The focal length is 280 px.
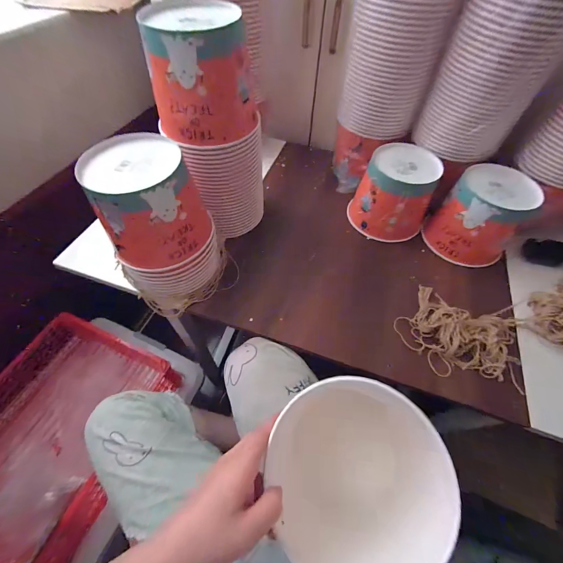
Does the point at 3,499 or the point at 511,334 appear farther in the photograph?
the point at 3,499

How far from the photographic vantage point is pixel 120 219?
0.360m

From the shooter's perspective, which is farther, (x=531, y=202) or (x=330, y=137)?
(x=330, y=137)

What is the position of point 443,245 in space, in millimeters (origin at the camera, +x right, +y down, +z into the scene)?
(335, -76, 577)

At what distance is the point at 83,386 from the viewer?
2.643 ft

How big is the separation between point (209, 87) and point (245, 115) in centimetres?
8.0

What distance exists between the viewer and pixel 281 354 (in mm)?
448

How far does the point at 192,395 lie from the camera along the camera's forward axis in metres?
0.838

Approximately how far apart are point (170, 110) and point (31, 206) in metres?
0.547

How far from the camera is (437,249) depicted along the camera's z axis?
588 millimetres

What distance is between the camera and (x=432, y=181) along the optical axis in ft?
1.695

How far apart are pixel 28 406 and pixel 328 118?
1075 mm

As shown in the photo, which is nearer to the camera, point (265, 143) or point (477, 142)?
point (477, 142)

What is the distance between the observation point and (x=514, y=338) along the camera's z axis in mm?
479

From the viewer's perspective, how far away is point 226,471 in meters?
0.247

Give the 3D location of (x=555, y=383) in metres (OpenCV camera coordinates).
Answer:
(0.794, 0.296, 0.814)

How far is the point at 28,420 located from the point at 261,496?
77.1 centimetres

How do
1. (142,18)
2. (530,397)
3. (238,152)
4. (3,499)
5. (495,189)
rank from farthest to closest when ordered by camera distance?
(530,397) > (3,499) > (495,189) > (238,152) > (142,18)

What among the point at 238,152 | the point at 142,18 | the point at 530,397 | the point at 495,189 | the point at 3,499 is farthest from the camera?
the point at 530,397

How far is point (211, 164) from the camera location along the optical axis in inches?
17.26

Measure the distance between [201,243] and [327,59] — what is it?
0.562 meters

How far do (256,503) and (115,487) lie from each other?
37.4cm

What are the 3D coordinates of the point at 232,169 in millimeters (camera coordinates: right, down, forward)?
(-86, -194, 478)
